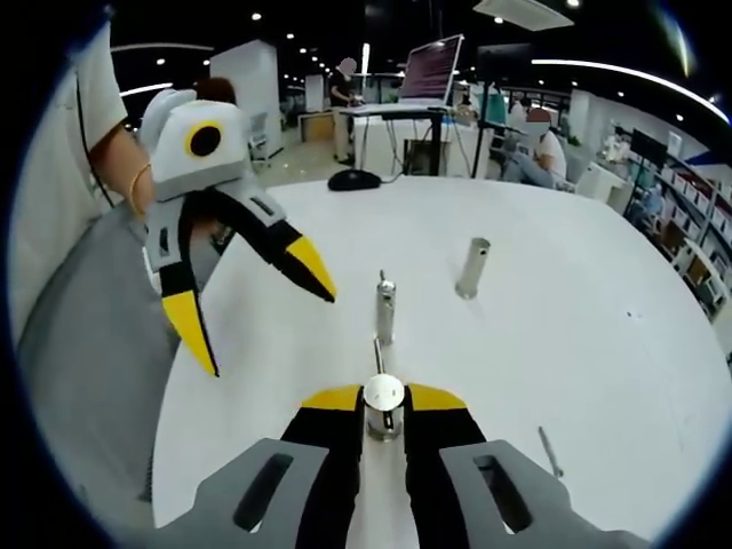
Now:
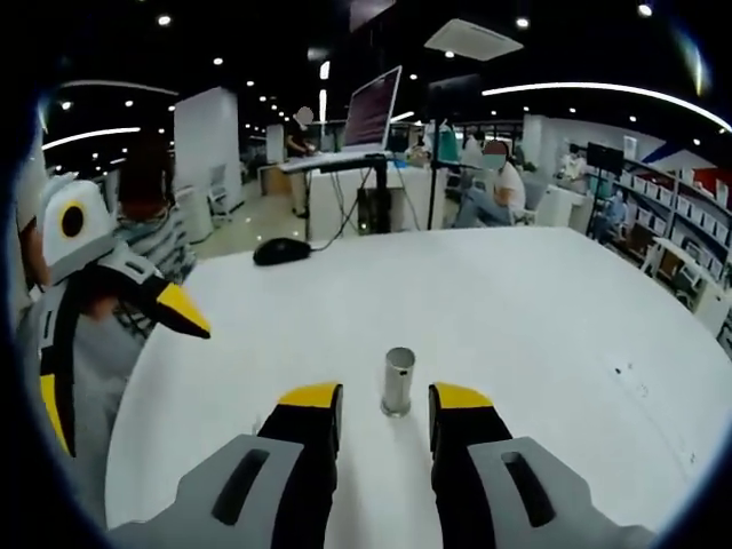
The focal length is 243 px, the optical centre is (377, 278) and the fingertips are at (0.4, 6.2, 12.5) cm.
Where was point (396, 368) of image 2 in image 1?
[478, 248]
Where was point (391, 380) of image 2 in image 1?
[472, 259]
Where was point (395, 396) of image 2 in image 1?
[472, 276]
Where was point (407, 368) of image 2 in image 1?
[486, 249]
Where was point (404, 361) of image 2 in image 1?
[484, 244]
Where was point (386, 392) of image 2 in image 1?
[464, 273]
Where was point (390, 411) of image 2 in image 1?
[464, 292]
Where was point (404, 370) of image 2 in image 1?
[484, 249]
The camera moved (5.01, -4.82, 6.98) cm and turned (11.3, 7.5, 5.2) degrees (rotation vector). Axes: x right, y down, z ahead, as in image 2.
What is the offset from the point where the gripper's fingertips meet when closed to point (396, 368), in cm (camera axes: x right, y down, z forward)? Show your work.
In image 1: (478, 248)
Lens distortion: too large to triangulate
Depth by eye ≈ 14.6 cm
Right of the camera ≈ 1.2 cm
Down from the camera ≈ 5.6 cm
From the fingertips = (right, down, depth) − fingertips = (1.2, 5.6, 14.6) − (0.4, 6.2, 12.5) = (0.8, -0.6, 2.1) cm
Is that point where the fingertips would close? no
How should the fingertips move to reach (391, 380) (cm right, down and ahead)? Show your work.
In image 1: (472, 259)
Lens distortion: too large to triangulate
Depth by eye ≈ 15.4 cm
Right of the camera ≈ 1.0 cm
Down from the camera ≈ 6.9 cm
From the fingertips = (right, down, depth) − fingertips = (1.0, 6.9, 15.4) − (0.4, 6.2, 12.5) = (0.6, 0.7, 2.9) cm
Is that point where the fingertips would close? no
